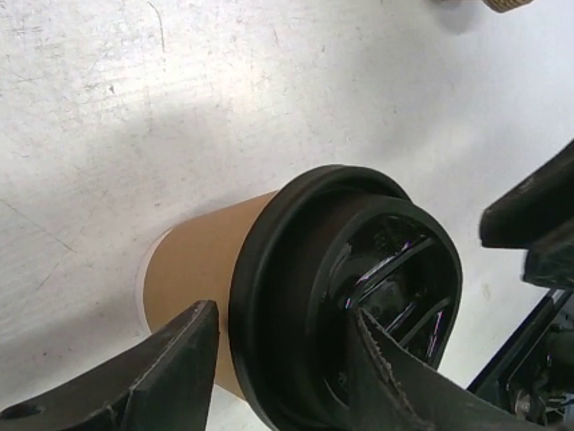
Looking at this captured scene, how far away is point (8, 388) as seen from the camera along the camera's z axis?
7.13 inches

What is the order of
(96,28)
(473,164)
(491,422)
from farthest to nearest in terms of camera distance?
(473,164), (96,28), (491,422)

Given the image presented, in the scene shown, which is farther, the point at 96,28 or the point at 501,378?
the point at 501,378

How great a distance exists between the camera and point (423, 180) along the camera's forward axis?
36.9 centimetres

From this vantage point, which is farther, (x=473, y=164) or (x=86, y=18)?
(x=473, y=164)

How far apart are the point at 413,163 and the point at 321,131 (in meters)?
0.09

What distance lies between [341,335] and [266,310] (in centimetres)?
2.2

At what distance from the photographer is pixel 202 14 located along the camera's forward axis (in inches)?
9.76

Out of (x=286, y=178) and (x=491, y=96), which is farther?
(x=491, y=96)

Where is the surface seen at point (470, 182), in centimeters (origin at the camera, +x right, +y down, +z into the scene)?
(14.5, -2.6, 41.5)

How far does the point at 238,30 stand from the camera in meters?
0.26

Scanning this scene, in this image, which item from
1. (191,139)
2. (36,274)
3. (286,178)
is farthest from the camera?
(286,178)

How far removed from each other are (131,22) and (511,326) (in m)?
0.40

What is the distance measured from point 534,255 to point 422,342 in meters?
0.04

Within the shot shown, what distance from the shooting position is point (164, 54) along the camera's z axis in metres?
0.23

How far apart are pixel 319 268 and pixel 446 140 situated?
11.29 inches

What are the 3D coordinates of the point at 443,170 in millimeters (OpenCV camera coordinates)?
(116, -33, 388)

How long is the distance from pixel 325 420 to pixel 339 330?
0.03 metres

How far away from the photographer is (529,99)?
0.50 metres

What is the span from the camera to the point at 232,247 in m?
0.15

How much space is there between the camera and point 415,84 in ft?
1.20

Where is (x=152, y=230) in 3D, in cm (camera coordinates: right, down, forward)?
(-5.7, 0.6, 22.4)

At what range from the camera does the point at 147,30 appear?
228 millimetres
